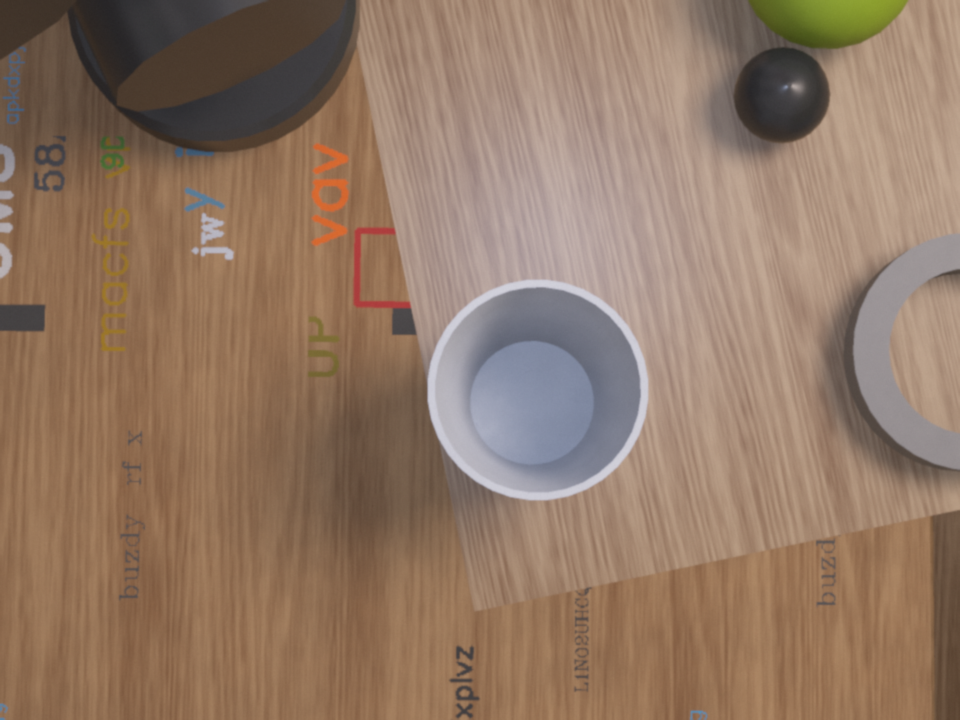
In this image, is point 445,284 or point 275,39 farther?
point 445,284

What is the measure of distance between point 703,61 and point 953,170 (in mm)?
128

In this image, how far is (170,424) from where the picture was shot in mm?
887

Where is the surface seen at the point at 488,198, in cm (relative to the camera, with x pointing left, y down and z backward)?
(-0.4, -7.6, -89.4)

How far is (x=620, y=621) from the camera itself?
0.879m

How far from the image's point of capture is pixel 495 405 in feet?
2.895

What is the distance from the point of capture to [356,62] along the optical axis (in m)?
0.899

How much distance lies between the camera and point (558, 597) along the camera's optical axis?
0.880m

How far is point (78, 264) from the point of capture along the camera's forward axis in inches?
35.14

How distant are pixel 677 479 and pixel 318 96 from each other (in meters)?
0.242

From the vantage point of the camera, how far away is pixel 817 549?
88.1cm

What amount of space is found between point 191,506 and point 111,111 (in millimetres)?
190

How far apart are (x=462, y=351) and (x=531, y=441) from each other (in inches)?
3.10

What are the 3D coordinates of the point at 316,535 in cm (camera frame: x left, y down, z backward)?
(7.6, 8.1, -88.3)

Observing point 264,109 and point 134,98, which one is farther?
point 264,109

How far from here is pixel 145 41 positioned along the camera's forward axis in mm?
722
